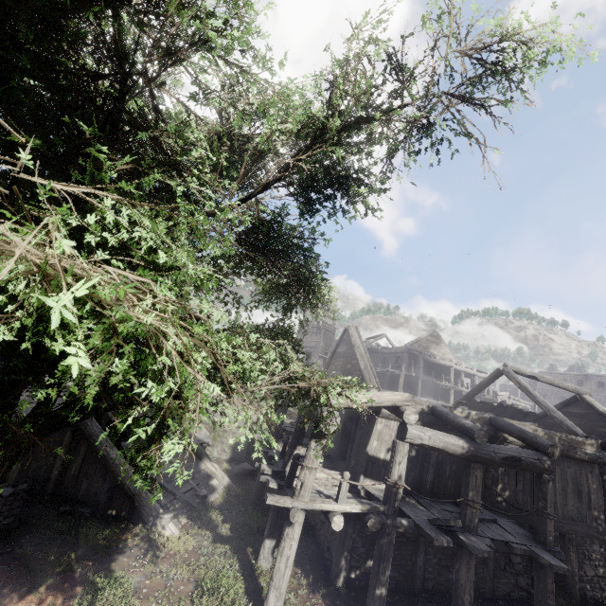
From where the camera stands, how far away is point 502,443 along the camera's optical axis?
1105cm

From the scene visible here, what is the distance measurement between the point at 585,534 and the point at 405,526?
27.4ft

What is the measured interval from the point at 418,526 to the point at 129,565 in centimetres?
790

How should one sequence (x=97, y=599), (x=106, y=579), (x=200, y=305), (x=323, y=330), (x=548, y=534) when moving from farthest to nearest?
(x=323, y=330) → (x=548, y=534) → (x=106, y=579) → (x=97, y=599) → (x=200, y=305)

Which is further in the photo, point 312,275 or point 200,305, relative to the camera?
point 312,275

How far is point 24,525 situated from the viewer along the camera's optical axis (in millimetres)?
9328

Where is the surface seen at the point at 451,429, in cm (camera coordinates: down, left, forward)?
(450, -528, 1079)

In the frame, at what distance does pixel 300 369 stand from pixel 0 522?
33.5 feet

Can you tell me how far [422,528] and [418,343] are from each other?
30068 mm

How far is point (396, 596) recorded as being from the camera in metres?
8.98

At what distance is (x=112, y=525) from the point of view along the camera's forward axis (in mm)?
9867

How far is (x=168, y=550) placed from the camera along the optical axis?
30.3 feet

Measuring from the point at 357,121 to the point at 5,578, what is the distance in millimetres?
12450

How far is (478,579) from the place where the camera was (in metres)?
9.73

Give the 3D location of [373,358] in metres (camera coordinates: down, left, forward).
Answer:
(7.12, -9.07, 38.97)

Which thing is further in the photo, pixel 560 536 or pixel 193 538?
pixel 560 536

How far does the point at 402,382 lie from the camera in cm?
3003

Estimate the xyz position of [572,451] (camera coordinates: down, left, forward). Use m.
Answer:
(5.58, -10.15, 11.41)

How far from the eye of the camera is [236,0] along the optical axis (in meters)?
2.47

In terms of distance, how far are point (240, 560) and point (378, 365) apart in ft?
99.4

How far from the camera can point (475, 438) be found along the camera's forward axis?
867cm

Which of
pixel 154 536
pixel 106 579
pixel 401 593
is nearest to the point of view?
pixel 106 579

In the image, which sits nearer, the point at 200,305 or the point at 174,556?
the point at 200,305
